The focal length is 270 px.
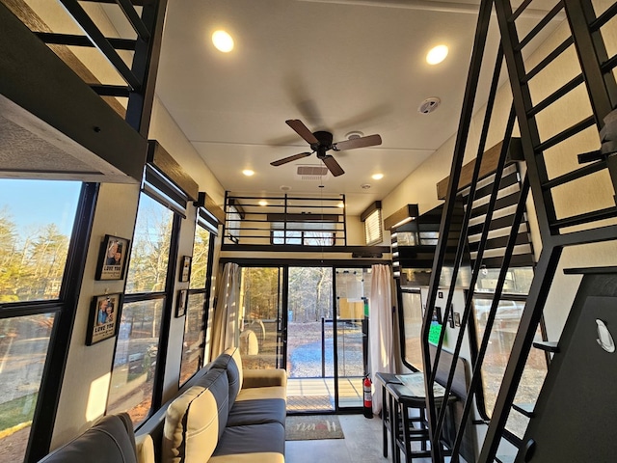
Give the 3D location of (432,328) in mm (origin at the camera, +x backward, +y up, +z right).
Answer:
(-3340, -1186, 1516)

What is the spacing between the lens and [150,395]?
2457mm

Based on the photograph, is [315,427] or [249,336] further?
[249,336]

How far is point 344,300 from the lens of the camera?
446cm

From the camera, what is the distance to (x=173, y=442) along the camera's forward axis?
185 centimetres

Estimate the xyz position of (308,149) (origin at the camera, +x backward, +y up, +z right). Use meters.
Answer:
(-3.29, 1.00, 0.01)

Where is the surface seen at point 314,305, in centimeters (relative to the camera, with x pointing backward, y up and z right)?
(-444, -120, 10)

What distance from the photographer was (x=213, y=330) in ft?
13.4

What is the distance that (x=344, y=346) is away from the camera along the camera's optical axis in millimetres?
4367

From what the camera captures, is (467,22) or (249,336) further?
(249,336)

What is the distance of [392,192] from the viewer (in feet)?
14.8

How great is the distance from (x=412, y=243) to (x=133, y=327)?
3.29m

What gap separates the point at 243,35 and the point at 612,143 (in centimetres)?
197

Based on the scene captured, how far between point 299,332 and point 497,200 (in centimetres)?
330

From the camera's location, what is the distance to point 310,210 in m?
5.47

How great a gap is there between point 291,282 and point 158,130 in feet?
9.37

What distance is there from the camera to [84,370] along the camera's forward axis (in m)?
1.56

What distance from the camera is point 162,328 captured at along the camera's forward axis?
263cm

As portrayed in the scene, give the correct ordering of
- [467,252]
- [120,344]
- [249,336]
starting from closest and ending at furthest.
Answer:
[120,344] → [467,252] → [249,336]

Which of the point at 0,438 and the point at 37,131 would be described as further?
the point at 0,438

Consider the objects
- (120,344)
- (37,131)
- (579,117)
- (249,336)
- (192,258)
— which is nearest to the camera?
(37,131)

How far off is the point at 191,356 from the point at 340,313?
2234 millimetres

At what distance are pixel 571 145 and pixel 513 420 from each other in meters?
1.99
